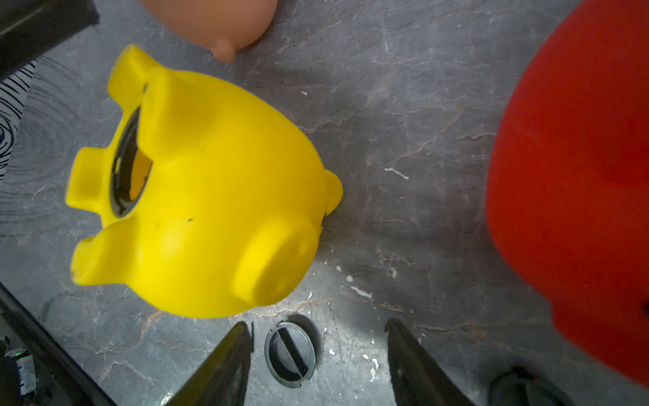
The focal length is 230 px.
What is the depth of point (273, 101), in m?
0.185
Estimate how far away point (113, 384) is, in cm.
21.5
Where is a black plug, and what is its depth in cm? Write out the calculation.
Position in the image: (291, 353)
Edges: (265, 358), (315, 350)
Size in the image = √((315 − 265)² + (358 − 350)²) = 51 px
Physical size ≈ 3.6 cm
Distance = focal length × physical size / size in the image = 230 × 3.6 / 51 = 16.2 cm
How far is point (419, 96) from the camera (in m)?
0.144
